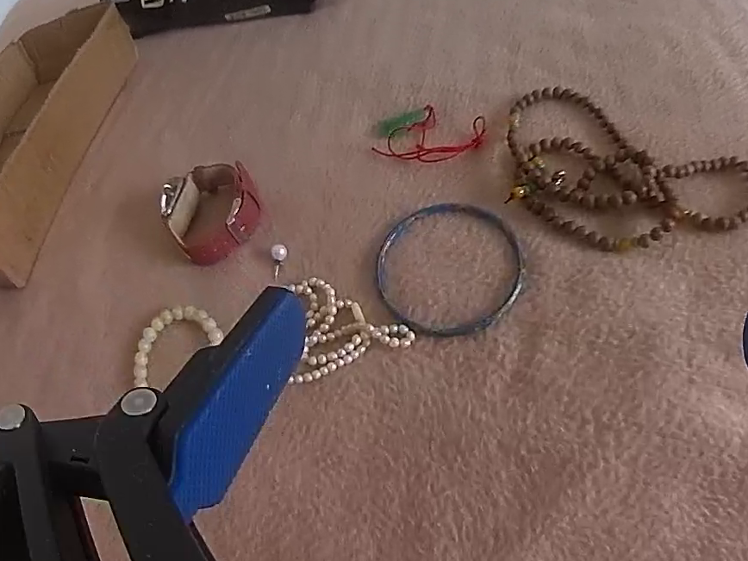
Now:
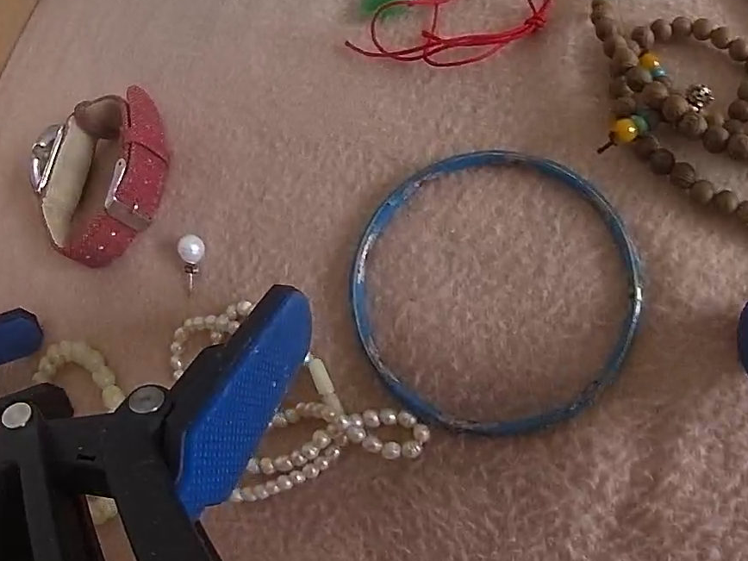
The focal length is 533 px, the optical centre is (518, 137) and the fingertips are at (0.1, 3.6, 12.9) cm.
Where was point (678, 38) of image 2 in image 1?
[554, 148]
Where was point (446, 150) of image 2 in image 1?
[428, 203]
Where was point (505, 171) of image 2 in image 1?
[458, 214]
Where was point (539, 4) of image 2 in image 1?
[480, 131]
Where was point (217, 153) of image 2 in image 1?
[294, 205]
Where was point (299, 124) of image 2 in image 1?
[345, 191]
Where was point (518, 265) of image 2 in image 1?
[463, 255]
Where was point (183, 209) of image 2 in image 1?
[272, 233]
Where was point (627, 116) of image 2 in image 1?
[520, 186]
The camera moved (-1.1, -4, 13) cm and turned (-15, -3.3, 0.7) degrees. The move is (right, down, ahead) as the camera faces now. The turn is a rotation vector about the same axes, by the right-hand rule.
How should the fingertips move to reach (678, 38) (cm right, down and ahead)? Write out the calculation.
In image 1: (554, 148)
Lens distortion: small
With the camera's turn undone = (554, 148) rotated by (15, 3.3, -0.7) degrees = (586, 5)
Parallax in x = 586 - 678 = -92 px
Pixels from centre = 586 - 518 = 68 px
Depth = (focal length * move right - pixels from centre * move ahead) / parallax = (533 * (-1.1) - 68 * 13) / (-92) = (-586.3 - 884) / (-92) = -1470.3 / (-92) = 16.0 cm
Right of the camera ~ 5.0 cm
Down from the camera ~ -3.1 cm
From the fingertips = (right, down, depth) - fingertips = (5.0, -3.1, 16.0) - (0.1, 3.6, 12.9) = (4.9, -6.7, 3.1) cm
Between the fingers? no
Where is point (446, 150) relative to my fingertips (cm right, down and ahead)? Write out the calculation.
In image 1: (428, 203)
Lens distortion: small
With the camera's turn undone = (428, 203) rotated by (15, 3.3, -0.7) degrees = (459, 64)
Parallax in y = 64 - 150 = -86 px
Pixels from centre = 64 - 137 = -73 px
Depth = (focal length * move down - pixels from centre * move ahead) / parallax = (533 * (-4) - (-73) * 13) / (-86) = (-2132 - (-949)) / (-86) = -1183 / (-86) = 13.8 cm
Right of the camera = (x - centre x) * depth / focal length = (446 - 518) * 13.8 / 533 = -1.9 cm
Down from the camera = (y - centre y) * depth / focal length = (150 - 137) * 13.8 / 533 = 0.3 cm
From the fingertips = (right, down, depth) - fingertips = (-1.9, 0.3, 13.8) - (0.1, 3.6, 12.9) = (-2.0, -3.3, 0.9) cm
Between the fingers? no
